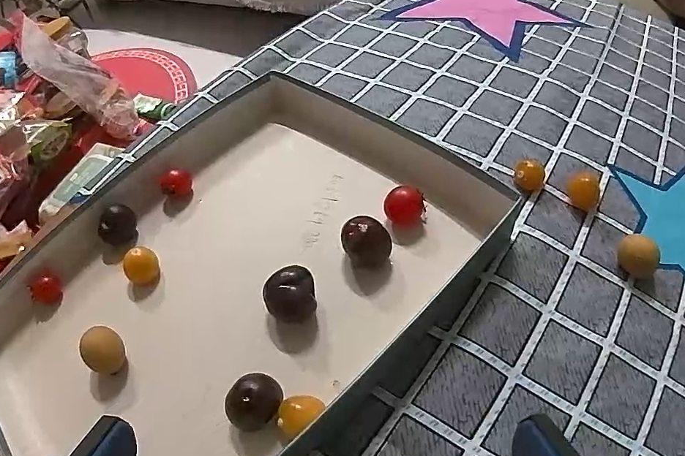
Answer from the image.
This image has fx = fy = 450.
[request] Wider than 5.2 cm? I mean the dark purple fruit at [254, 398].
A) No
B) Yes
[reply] A
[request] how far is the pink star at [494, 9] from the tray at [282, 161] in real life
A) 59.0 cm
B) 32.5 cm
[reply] B
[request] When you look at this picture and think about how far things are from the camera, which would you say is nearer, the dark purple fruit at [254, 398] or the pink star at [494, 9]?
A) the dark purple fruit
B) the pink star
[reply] A
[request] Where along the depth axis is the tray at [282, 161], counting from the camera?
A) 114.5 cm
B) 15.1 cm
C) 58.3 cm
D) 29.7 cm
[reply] D
